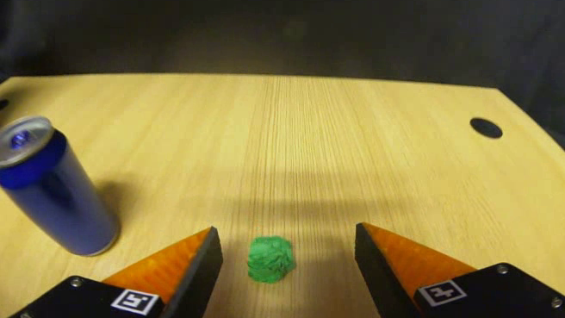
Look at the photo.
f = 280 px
In the actual world, the spot at column 205, row 226 is how far from the spot at column 332, row 99? Roughly is fine. -> 0.27 metres
Between the spot at column 338, row 25 and the spot at column 205, row 226, what's closest to the camera? -> the spot at column 205, row 226
Relative to the camera, is the spot at column 332, row 99 farther off than the spot at column 386, row 130? Reply YES or NO. -> YES
What distance is the spot at column 433, row 2 from the camera at? Roughly is fine. -> 0.33 metres
Between the spot at column 386, row 130 and the spot at column 493, row 144, what's the distance? Roughly is fine. -> 0.18 metres
Give me the range from the camera to the spot at column 493, row 144. Roughly is fine. -> 0.32 metres
Can you estimate how far the spot at column 488, row 9 is from the spot at column 338, row 25? Roughly is fine. -> 0.30 metres
